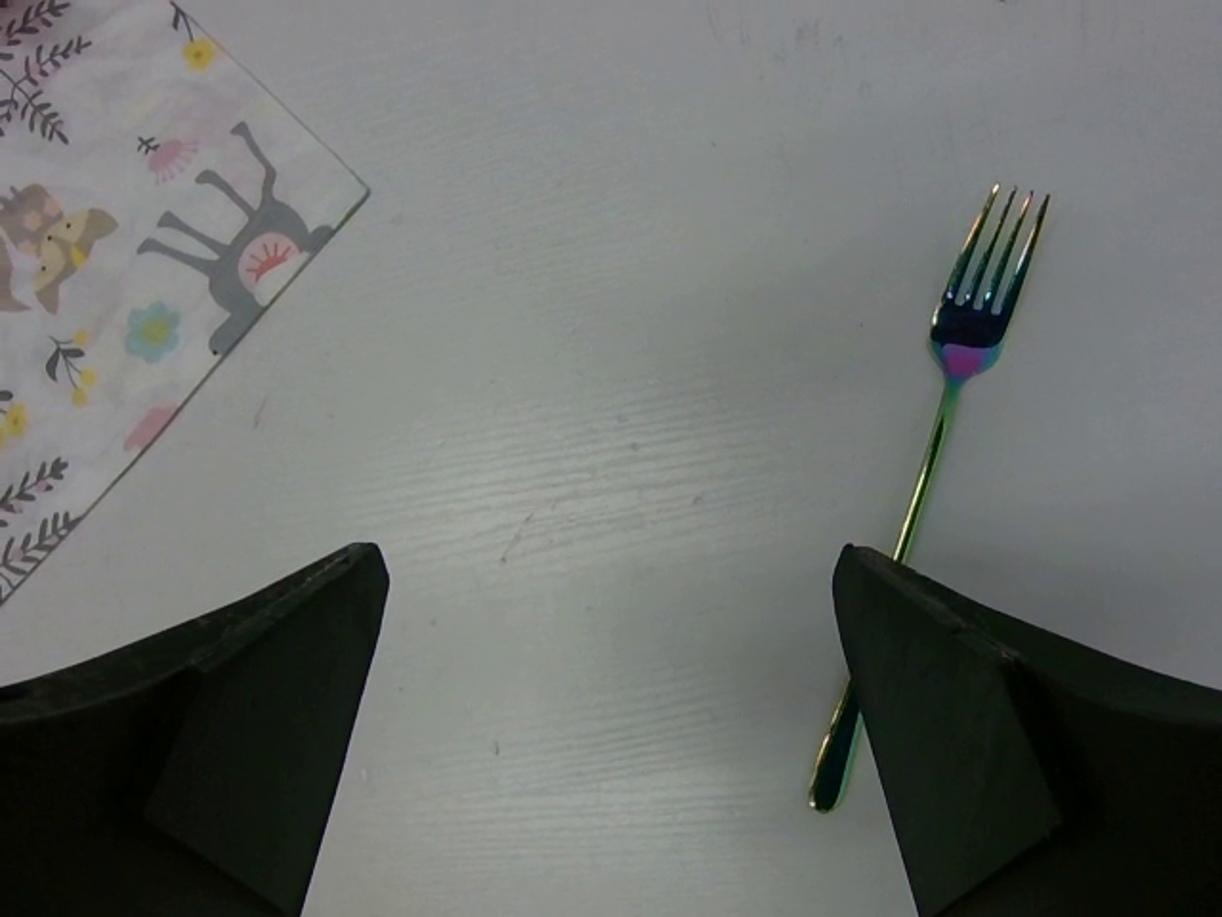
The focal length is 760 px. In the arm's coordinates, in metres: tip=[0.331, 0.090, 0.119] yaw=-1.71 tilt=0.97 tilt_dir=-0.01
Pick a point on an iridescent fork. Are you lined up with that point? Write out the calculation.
Iridescent fork: at (969, 325)
Going straight down, the gripper lands at: (674, 549)
Gap right in the picture: about 0.100 m
Gap up in the picture: about 0.074 m
Picture right, in the arm's axes = (cos(yaw), sin(yaw)) = (cos(-1.71), sin(-1.71)) = (-0.139, -0.990)
Picture up, in the arm's axes = (-sin(yaw), cos(yaw)) = (0.990, -0.139)
Move = gap right * picture right + gap up * picture up = 0.100 * (-0.139, -0.990) + 0.074 * (0.990, -0.139) = (0.059, -0.109) m
New position = tip + move = (0.331, 0.090) + (0.059, -0.109) = (0.390, -0.019) m
Distance to move = sqrt(0.059^2 + (-0.109)^2) = 0.124 m
Lined up (within 0.02 m)? 0.124 >= 0.02, so no
